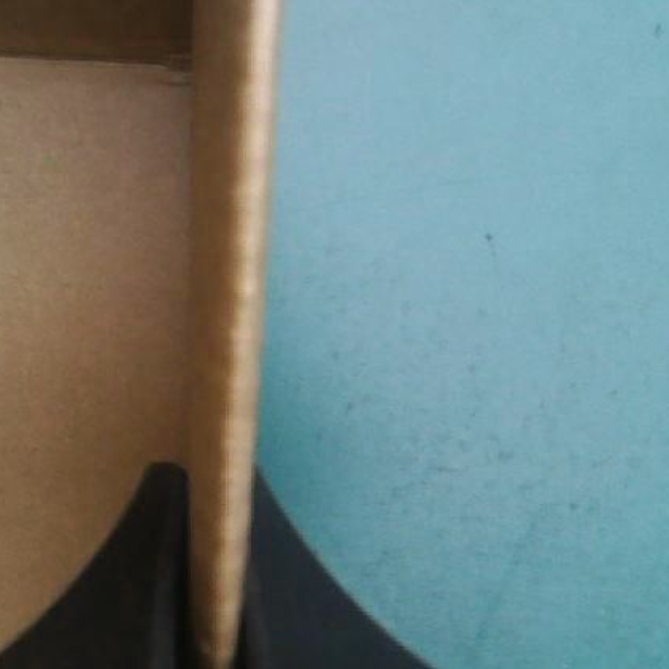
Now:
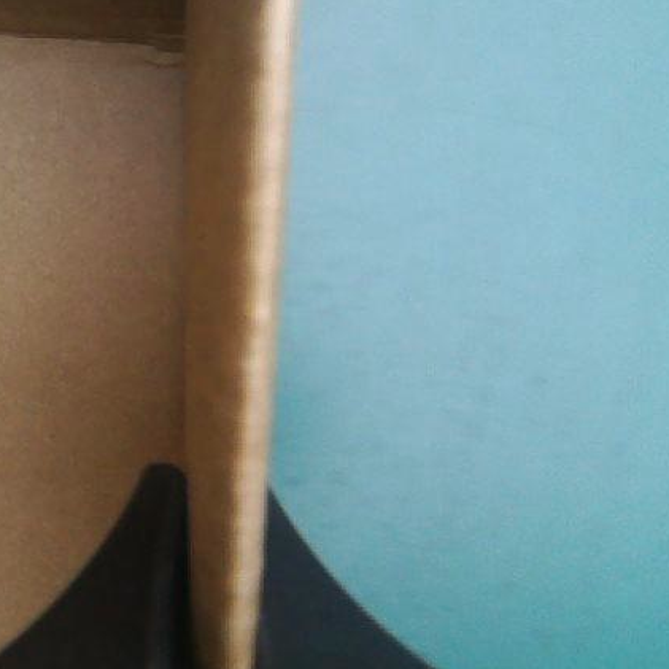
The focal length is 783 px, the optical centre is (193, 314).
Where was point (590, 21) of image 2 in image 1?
out of view
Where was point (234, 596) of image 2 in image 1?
moved
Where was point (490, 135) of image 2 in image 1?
out of view
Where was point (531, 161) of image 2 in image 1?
out of view
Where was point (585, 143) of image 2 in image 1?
out of view
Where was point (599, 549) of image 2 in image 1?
out of view
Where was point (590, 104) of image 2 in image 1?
out of view
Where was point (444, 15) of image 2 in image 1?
out of view
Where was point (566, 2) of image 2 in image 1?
out of view
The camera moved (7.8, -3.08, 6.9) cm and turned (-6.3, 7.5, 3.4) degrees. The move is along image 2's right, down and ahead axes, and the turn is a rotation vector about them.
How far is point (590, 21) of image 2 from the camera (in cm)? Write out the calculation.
Same point in image 1: out of view, so can't triangulate
Depth by eye ≈ 20.0 cm
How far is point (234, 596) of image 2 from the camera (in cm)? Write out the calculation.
Same point in image 1: it moved, so can't triangulate
Depth by eye ≈ 7.5 cm
